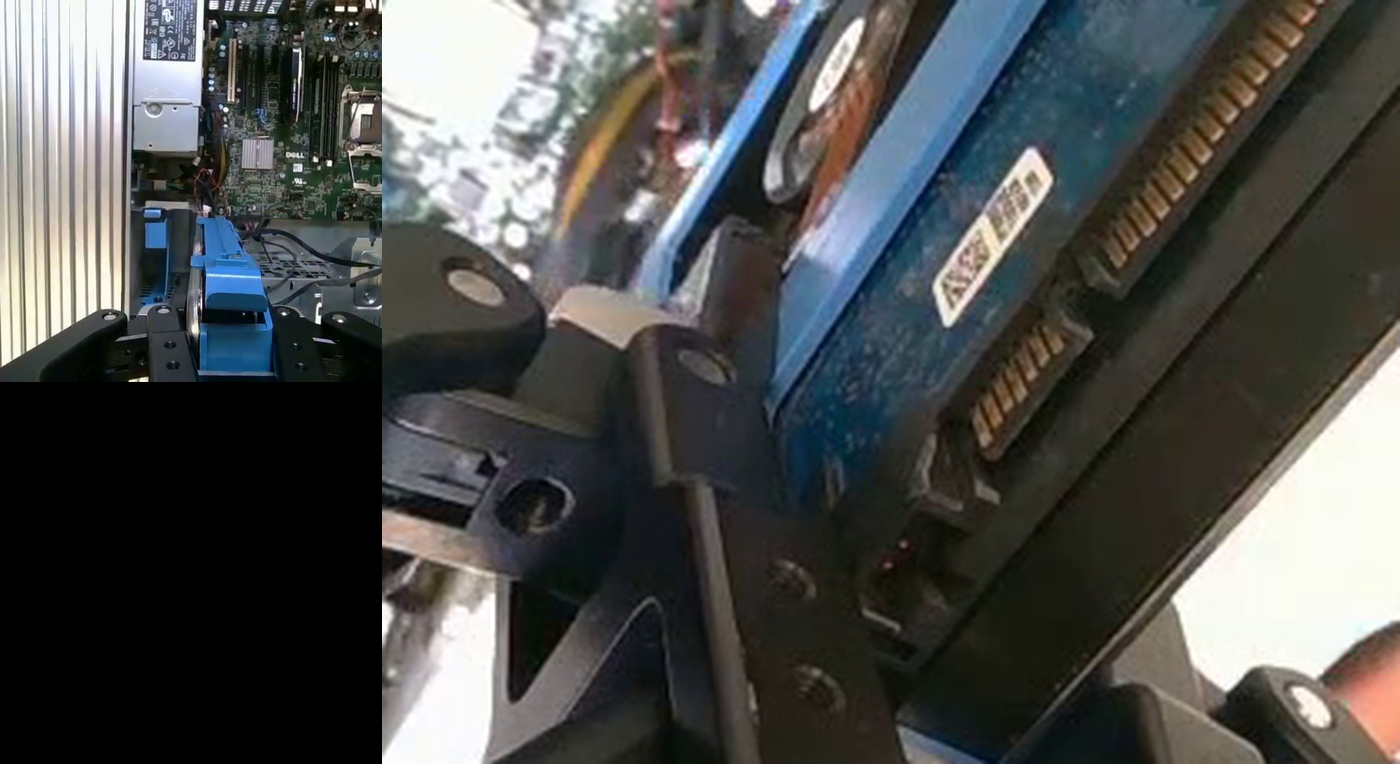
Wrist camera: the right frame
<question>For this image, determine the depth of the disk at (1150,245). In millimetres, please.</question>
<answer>Estimated at 95 millimeters.</answer>
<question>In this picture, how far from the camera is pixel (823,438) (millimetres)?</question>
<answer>About 118 millimeters.</answer>
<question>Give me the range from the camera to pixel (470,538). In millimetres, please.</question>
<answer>101 millimeters.</answer>
